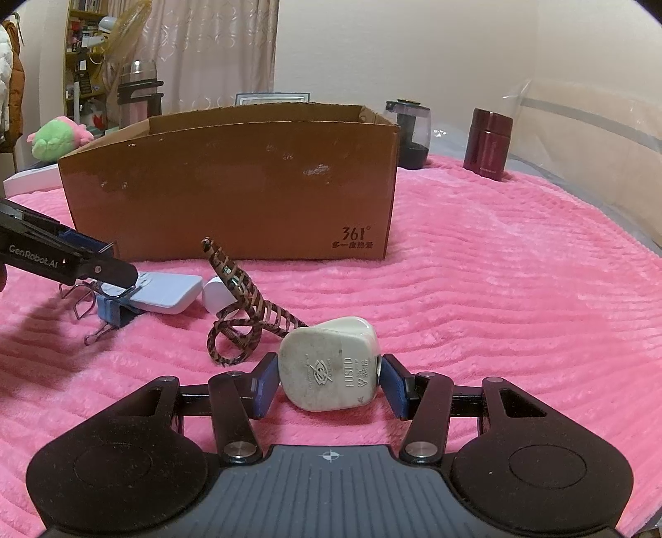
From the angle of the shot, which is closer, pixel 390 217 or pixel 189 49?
pixel 390 217

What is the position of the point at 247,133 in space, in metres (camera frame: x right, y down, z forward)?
(-0.064, -0.117, 0.211)

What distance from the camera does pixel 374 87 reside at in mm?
1198

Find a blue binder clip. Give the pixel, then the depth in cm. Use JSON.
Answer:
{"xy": [110, 311], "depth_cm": 19.2}

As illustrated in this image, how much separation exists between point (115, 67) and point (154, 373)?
2467 millimetres

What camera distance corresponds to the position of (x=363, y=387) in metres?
0.125

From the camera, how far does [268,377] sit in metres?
0.113

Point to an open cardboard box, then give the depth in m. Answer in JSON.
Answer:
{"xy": [232, 182], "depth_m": 0.235}

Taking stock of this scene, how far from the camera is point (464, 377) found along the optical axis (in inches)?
6.90

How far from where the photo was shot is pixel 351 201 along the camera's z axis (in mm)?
252

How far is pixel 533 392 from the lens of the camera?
0.164m

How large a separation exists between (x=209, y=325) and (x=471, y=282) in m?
0.224

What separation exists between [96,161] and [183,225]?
4.44 inches

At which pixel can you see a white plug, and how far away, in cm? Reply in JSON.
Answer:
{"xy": [331, 368], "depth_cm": 12.8}

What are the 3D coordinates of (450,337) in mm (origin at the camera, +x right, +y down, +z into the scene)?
(85, 36, 206)

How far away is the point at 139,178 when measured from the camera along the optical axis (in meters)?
0.224

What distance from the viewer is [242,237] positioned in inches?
10.53

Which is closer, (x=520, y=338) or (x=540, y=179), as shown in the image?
(x=520, y=338)

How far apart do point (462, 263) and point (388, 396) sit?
21.7cm

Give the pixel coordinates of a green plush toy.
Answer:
(56, 139)

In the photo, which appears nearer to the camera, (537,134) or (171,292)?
(171,292)

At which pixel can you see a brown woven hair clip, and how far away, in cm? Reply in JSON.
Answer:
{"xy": [244, 298], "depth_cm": 17.3}

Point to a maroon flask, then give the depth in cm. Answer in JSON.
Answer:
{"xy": [488, 143], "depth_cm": 63.5}
